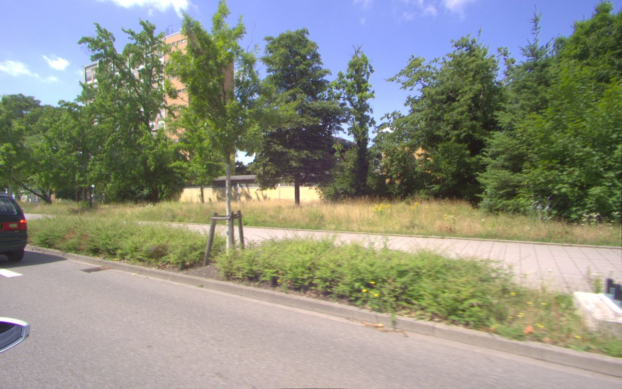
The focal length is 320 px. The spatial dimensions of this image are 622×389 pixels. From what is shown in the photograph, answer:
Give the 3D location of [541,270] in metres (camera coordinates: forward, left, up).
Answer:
(5.96, -4.32, -1.25)

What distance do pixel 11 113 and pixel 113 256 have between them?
38.7 feet

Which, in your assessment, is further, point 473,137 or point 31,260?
point 473,137

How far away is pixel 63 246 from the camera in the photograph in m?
8.98

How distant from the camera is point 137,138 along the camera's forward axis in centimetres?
2741

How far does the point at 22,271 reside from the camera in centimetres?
706

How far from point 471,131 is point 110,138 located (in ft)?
96.5

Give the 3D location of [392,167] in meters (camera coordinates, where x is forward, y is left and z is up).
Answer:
(22.47, -5.76, 2.23)

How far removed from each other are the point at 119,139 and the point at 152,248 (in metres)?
24.5

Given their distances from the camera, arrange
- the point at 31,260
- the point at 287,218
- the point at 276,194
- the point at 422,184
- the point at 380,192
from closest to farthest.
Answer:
the point at 31,260
the point at 287,218
the point at 422,184
the point at 380,192
the point at 276,194

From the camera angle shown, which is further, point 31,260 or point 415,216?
point 415,216

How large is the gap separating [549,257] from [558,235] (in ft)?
7.36

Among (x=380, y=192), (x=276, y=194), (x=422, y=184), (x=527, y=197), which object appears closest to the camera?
(x=527, y=197)

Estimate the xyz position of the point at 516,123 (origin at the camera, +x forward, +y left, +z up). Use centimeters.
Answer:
(1269, -816, 295)

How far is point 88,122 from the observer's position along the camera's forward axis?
25.0m

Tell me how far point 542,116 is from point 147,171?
88.6ft

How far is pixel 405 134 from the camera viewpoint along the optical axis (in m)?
21.3

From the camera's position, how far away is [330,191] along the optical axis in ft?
88.9

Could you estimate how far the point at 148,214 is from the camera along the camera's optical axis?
19.4m

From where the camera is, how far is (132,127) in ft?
90.1

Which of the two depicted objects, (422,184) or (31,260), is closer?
(31,260)

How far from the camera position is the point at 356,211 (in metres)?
14.2

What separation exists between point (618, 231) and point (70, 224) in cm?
1579
